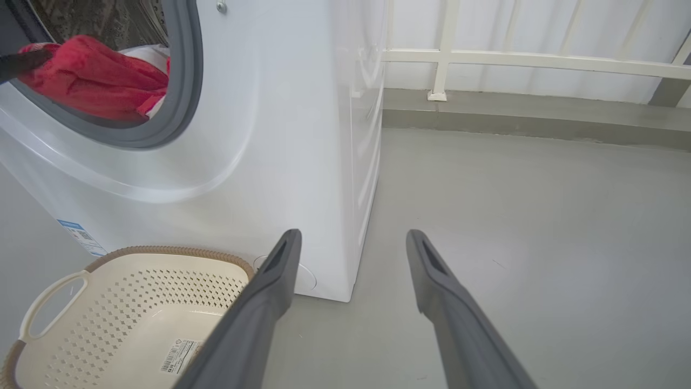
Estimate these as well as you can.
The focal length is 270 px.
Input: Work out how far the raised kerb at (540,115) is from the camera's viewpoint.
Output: 92.0 centimetres.
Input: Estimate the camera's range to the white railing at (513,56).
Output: About 92.6 centimetres from the camera.
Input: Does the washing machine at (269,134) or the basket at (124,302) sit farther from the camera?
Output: The basket is further.
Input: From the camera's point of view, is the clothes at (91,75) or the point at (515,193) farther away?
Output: The point at (515,193) lies farther out.
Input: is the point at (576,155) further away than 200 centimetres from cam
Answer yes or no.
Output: No
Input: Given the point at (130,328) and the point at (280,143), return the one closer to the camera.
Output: It looks like the point at (280,143) is nearer.
